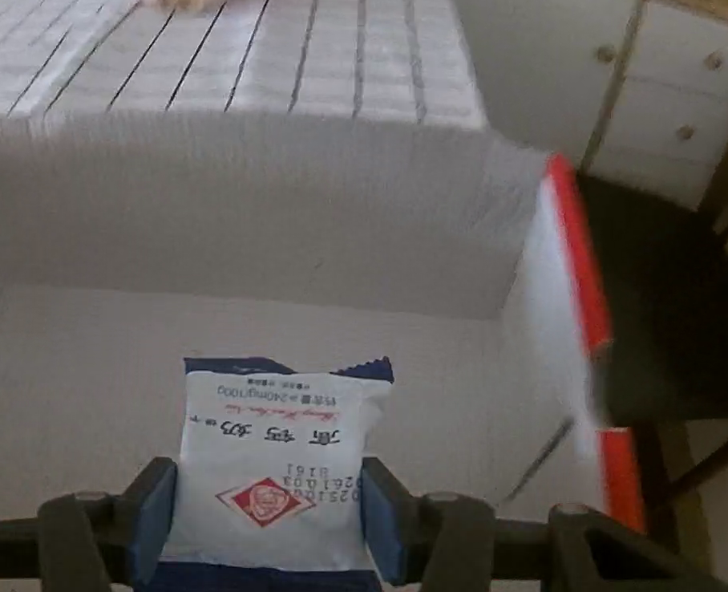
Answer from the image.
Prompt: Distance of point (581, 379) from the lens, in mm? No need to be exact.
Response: roughly 173 mm

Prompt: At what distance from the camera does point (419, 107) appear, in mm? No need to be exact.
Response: roughly 430 mm

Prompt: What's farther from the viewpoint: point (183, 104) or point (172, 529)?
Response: point (183, 104)

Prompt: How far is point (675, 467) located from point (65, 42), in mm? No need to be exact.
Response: roughly 1137 mm

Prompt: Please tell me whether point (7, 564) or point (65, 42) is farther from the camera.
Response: point (65, 42)

